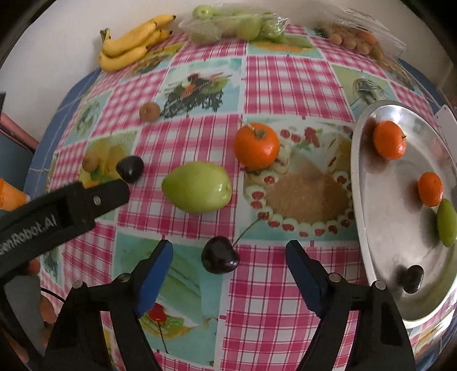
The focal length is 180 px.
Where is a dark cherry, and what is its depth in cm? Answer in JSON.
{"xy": [220, 255], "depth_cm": 11.3}
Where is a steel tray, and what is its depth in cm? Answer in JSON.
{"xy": [360, 183], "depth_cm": 10.4}
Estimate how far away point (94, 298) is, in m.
0.050
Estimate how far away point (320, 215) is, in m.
0.124
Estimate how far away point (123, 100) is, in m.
0.216
